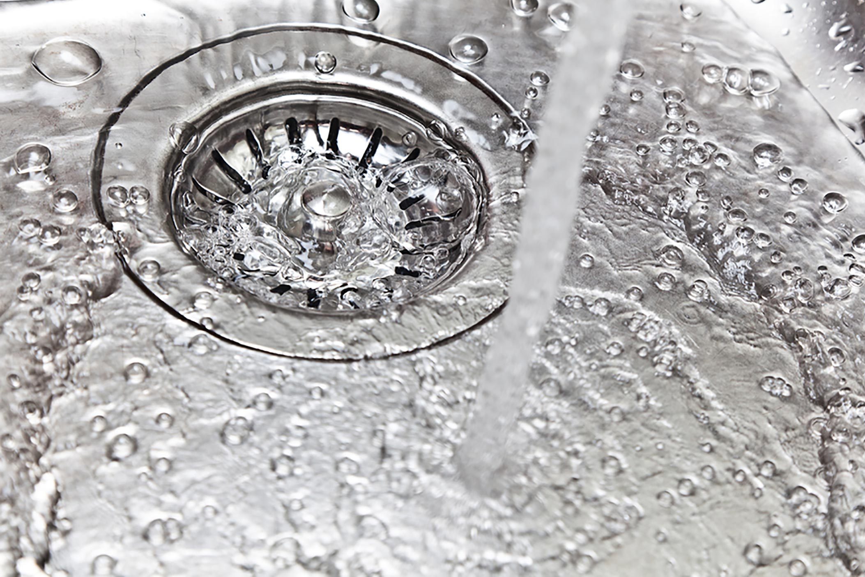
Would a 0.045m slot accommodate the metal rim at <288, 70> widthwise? No.
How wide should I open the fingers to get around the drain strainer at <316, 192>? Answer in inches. Roughly 4in.
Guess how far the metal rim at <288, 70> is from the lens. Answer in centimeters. Roughly 43cm.
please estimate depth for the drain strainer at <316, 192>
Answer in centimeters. Roughly 41cm.
